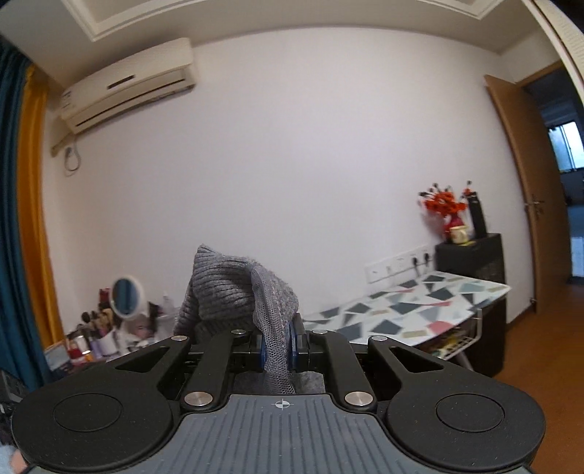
Estimate the distance from the camera to point 477,191. (in m) Digits only.
=> 1.45
how about point 318,155, is it farther than 3 m from the camera
=> No
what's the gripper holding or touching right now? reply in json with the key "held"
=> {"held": "a piece of grey fabric"}
Which sits in front relative to the camera, the black cabinet at 471,263 or point 464,141?
=> black cabinet at 471,263
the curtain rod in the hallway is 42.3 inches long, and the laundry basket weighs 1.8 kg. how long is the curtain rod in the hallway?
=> the curtain rod in the hallway is 42.3 inches long.
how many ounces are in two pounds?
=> 32 ounces
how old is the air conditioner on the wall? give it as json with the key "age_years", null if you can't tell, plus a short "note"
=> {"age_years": null, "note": "can't tell its age from the photo"}
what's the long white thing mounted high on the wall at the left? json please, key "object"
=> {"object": "air conditioner"}
